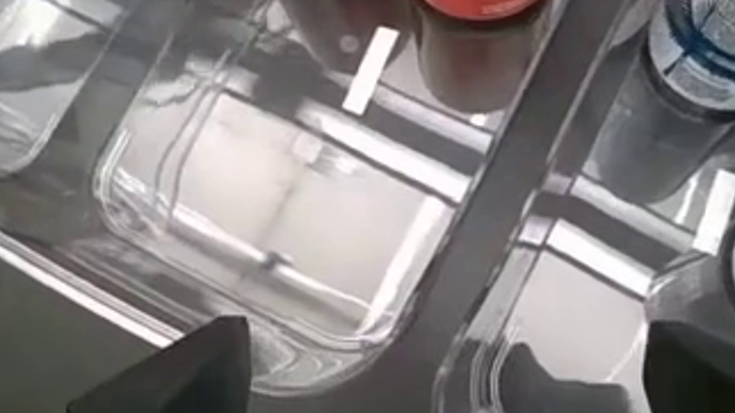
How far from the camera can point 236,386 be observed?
97 mm

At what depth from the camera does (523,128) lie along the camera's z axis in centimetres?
29.9

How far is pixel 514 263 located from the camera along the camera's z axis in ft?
0.945

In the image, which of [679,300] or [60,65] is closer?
[679,300]

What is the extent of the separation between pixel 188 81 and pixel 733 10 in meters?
0.216

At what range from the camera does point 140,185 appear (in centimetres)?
31.8

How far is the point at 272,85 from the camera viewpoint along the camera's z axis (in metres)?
0.319

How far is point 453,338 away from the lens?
28.6cm

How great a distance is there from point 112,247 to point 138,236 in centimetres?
1.2

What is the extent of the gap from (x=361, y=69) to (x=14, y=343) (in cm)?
18.6

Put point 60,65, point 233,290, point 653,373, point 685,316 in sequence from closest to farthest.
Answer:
point 653,373, point 685,316, point 233,290, point 60,65

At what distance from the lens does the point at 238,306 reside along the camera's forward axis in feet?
0.985

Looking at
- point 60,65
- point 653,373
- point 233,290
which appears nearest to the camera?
point 653,373

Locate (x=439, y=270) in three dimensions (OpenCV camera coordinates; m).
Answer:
(0.028, 0.025, 0.292)

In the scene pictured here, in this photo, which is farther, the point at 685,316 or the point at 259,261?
the point at 259,261

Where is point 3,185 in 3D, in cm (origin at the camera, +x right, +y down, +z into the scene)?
(-16.1, -0.9, 32.8)

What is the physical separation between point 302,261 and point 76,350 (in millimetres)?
102

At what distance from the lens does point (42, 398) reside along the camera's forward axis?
305mm

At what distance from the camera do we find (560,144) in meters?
0.295

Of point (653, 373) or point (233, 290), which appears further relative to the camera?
point (233, 290)

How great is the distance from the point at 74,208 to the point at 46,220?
0.52 inches

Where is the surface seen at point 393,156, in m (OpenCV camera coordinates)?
(0.011, -0.021, 0.304)

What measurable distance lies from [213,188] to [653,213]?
17.8 cm
